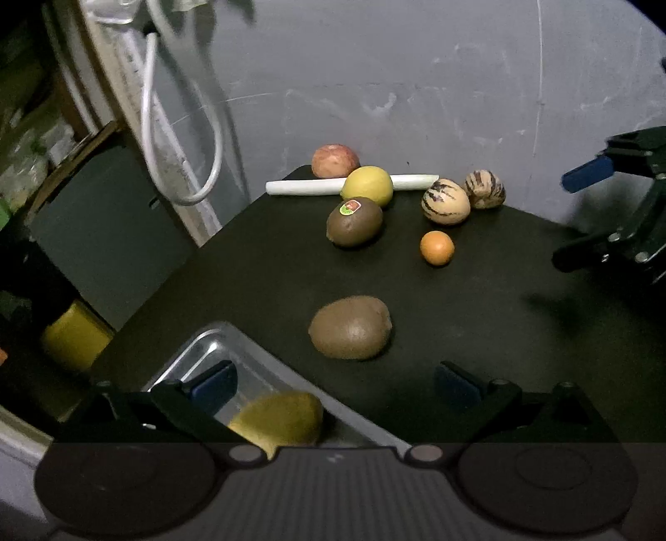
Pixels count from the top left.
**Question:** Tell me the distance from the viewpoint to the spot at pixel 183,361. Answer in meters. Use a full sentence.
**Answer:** The estimated depth of the spot at pixel 183,361 from the camera is 0.270 m.

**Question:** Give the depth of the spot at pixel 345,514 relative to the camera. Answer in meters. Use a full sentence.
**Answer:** The spot at pixel 345,514 is at a depth of 0.041 m.

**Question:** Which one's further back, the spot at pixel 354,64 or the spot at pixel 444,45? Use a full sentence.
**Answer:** Of the spot at pixel 354,64 and the spot at pixel 444,45, the more remote from the camera is the spot at pixel 354,64.

